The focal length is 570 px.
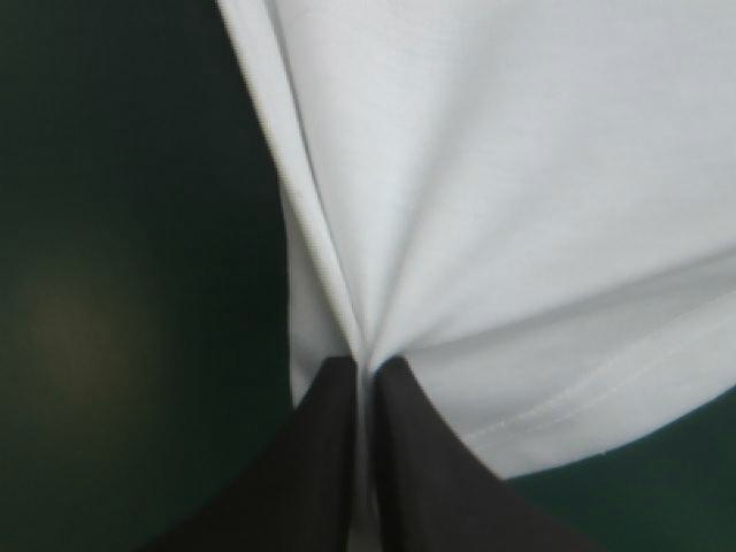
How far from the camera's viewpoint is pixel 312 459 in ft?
0.26

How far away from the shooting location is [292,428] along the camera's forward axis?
3.43 inches

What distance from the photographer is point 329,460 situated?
7.9cm

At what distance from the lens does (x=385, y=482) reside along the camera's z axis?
3.70 inches

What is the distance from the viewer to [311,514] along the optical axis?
0.215 feet

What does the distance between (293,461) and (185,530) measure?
19 mm

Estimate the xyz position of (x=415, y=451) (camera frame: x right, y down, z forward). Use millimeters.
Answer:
(7, 29, 81)

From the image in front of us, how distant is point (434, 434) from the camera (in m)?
0.09

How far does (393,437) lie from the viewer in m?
0.09

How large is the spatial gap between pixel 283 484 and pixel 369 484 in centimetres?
4.5

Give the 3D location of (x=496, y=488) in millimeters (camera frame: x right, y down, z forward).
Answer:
(17, 30, 72)

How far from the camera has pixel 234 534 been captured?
0.06m

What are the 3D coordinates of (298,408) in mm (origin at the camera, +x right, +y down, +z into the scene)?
(-11, 27, 94)

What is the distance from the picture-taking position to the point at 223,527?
62 millimetres
